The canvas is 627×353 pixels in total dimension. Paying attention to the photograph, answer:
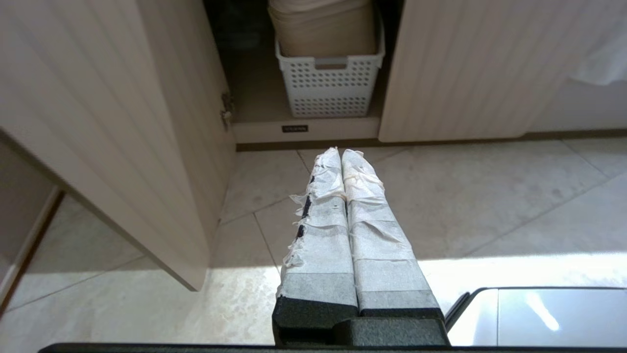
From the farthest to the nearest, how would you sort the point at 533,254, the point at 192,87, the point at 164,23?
the point at 533,254 → the point at 192,87 → the point at 164,23

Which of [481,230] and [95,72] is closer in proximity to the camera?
[95,72]

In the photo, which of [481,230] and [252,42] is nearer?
[481,230]

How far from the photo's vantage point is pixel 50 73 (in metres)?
0.314

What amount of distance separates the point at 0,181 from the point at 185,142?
486 mm

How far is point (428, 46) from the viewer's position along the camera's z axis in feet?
2.138

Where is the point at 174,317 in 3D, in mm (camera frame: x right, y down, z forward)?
(-304, 303, 692)

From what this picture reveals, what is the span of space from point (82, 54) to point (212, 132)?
1.203 ft

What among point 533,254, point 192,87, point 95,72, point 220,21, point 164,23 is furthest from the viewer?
point 220,21

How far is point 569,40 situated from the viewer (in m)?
0.645

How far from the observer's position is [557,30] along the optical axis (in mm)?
626

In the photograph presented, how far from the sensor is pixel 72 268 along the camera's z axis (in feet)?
2.494

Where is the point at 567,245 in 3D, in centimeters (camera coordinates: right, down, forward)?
(61.4, 16.1, 75.5)

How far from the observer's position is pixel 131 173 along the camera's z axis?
17.51 inches

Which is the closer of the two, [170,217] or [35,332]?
[170,217]

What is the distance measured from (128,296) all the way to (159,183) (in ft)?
1.227

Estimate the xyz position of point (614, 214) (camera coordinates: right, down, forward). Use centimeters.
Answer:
(76.8, 9.0, 79.9)

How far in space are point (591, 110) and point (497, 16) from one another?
18.61 inches

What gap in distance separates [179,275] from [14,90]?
1.284 feet

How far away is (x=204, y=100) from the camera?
67.8 centimetres

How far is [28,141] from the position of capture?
0.940 feet

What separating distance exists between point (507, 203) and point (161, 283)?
34.91 inches

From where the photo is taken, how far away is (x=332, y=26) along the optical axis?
721mm
